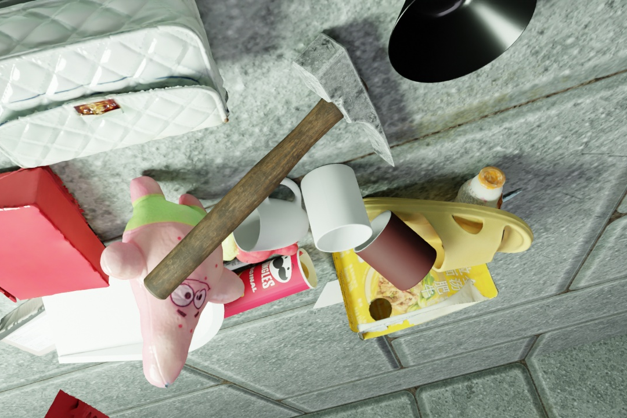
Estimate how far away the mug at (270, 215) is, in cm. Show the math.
Opposite edges: (298, 186), (238, 248)
Real size ≈ 11.5 cm
Apparent size = √((298 − 238)² + (248 − 186)²) = 86 px
Focal length ≈ 530 px
Distance = focal length × real size ÷ apparent size = 530 × 11.5 ÷ 86 = 70.9 cm
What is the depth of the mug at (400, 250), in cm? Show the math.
Opposite edges: (370, 222), (429, 272)
Real size ≈ 10.4 cm
Apparent size = √((429 − 370)² + (272 − 222)²) = 77 px
Distance = focal length × real size ÷ apparent size = 530 × 10.4 ÷ 77 = 71.6 cm
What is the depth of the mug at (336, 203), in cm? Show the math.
Opposite edges: (324, 165), (346, 250)
Real size ≈ 11.7 cm
Apparent size = √((346 − 324)² + (250 − 165)²) = 88 px
Distance = focal length × real size ÷ apparent size = 530 × 11.7 ÷ 88 = 70.5 cm
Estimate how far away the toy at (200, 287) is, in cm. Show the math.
Opposite edges: (142, 176), (165, 386)
Real size ≈ 24.3 cm
Apparent size = √((165 − 142)² + (386 − 176)²) = 211 px
Distance = focal length × real size ÷ apparent size = 530 × 24.3 ÷ 211 = 61.0 cm
